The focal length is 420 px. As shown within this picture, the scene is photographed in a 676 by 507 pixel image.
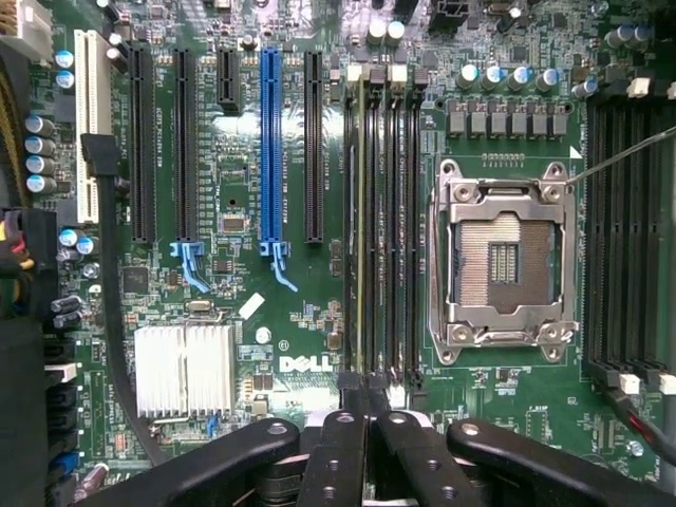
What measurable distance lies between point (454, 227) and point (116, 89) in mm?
177

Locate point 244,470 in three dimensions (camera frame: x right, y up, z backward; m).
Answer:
(-0.020, -0.045, -0.088)

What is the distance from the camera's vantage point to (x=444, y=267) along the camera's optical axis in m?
0.208

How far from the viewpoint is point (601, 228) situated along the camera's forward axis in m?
0.211

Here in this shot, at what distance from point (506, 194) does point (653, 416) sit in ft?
0.473

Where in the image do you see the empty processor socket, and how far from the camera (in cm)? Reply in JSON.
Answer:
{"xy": [506, 260], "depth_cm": 20.9}

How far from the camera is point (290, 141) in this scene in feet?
0.667

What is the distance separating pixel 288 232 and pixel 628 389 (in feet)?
0.594

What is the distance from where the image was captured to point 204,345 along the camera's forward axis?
0.197 metres

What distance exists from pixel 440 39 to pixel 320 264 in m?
0.127

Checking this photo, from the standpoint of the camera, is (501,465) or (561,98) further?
(561,98)

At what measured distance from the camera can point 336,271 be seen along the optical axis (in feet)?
0.678

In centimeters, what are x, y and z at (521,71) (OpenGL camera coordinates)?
(9.0, 9.1, -20.0)

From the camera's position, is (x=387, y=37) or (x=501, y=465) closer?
(x=501, y=465)

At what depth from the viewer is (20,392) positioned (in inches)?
6.44

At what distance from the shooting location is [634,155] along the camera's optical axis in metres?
0.210

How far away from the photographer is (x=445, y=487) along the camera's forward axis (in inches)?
3.02

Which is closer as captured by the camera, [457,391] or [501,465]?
[501,465]
